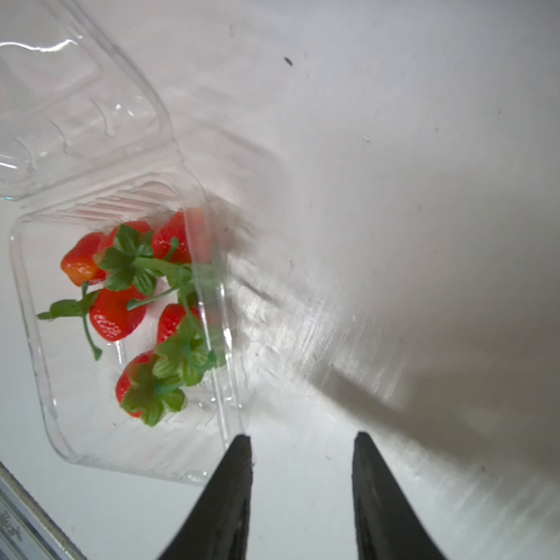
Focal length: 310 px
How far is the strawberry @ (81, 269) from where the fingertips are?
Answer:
116 mm away.
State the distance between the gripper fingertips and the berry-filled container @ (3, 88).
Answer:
It's 210 mm.
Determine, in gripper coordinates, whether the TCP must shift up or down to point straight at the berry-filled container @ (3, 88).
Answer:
It's up in the gripper's frame.
